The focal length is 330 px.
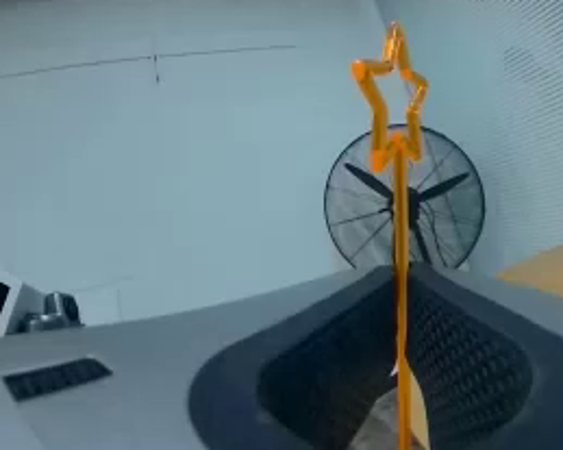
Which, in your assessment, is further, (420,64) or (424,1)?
(420,64)

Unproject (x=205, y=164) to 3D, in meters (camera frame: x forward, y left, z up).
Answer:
(1.746, 0.394, 0.294)

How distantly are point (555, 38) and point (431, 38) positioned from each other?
72.4 centimetres

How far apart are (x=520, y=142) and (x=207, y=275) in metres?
1.586

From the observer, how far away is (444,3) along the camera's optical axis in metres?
1.209

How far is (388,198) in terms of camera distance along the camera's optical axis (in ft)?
4.993

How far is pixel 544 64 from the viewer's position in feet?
2.856

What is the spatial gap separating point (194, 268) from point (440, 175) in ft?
4.118

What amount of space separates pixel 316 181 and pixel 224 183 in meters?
0.480

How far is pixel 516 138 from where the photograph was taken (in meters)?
1.137

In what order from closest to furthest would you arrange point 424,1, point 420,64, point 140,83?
point 424,1 < point 420,64 < point 140,83

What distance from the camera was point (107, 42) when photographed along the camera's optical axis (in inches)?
65.38

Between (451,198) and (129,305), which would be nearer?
(451,198)

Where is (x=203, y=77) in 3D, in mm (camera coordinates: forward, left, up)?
(1752, 469, 772)

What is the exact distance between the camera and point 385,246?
1.584 meters

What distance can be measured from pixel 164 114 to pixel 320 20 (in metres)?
1.139

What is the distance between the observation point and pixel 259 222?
5.842 ft

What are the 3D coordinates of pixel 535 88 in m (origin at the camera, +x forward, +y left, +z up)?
(0.951, -0.989, 0.490)

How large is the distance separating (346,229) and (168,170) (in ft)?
3.043

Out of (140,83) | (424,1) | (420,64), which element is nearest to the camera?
(424,1)

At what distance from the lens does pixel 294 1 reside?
1.854m

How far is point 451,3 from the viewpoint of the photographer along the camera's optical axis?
1.171 metres

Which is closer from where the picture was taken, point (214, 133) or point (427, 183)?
point (427, 183)
